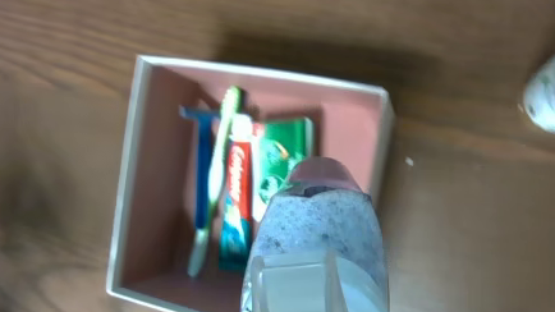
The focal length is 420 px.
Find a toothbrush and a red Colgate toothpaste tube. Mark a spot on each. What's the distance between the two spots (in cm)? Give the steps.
Toothbrush: pixel (232, 102), depth ≈ 37.6 cm
Red Colgate toothpaste tube: pixel (237, 230), depth ≈ 38.8 cm
Gap across the image ≈ 11.7 cm
Depth gap = 38.8 - 37.6 = 1.2 cm
Total distance = √(gap across the image² + depth gap²) = √(11.7² + 1.2²) = 11.8 cm
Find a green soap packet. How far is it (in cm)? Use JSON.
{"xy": [285, 141], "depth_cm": 35.5}
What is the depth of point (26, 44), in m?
0.452
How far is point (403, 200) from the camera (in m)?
0.364
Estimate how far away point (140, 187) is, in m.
0.340
